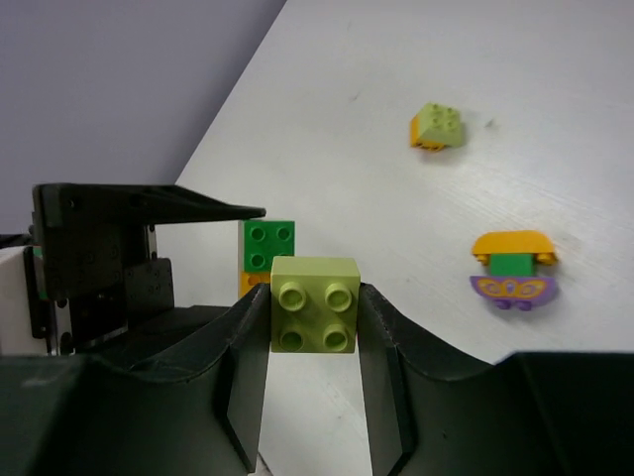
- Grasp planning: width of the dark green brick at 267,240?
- 3.0 cm
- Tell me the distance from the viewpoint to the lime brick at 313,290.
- 13.8 cm
